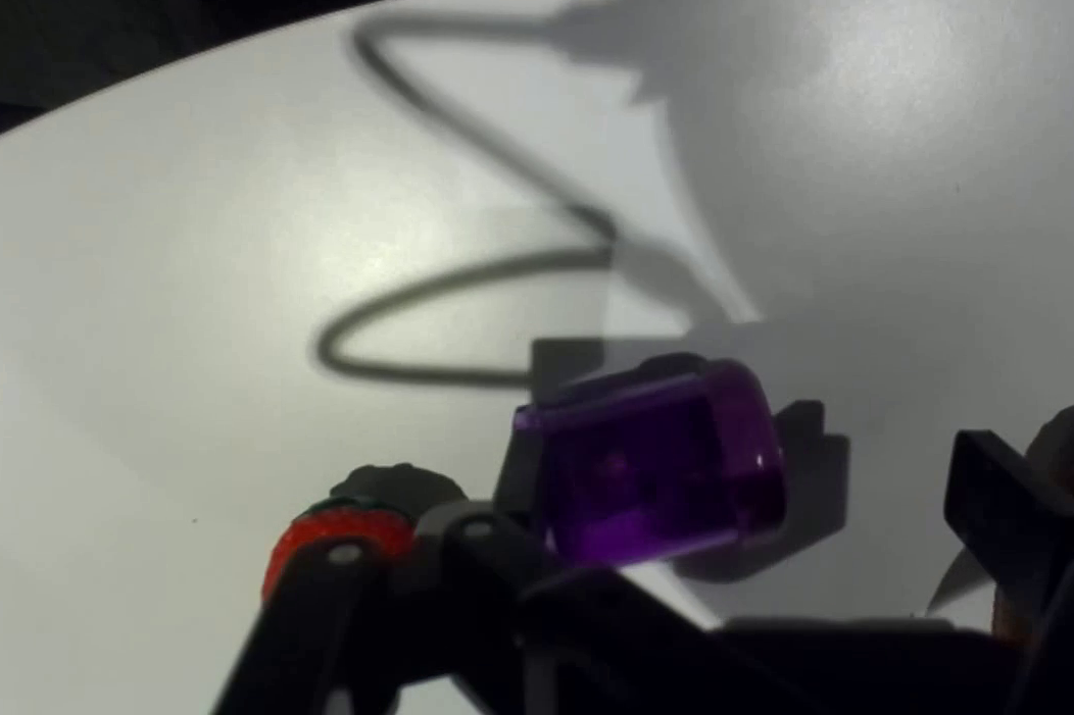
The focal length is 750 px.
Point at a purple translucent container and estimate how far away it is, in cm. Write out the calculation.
Position in the image: (660, 458)
Edges: (634, 377), (672, 555)
Size in the image = √((672 − 634)² + (555 − 377)²) = 182 px
True size ≈ 4.1 cm
Distance from the camera = focal length × true size / size in the image = 750 × 4.1 / 182 = 16.9 cm
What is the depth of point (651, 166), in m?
0.191
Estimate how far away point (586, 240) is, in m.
0.195
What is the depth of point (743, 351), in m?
0.204
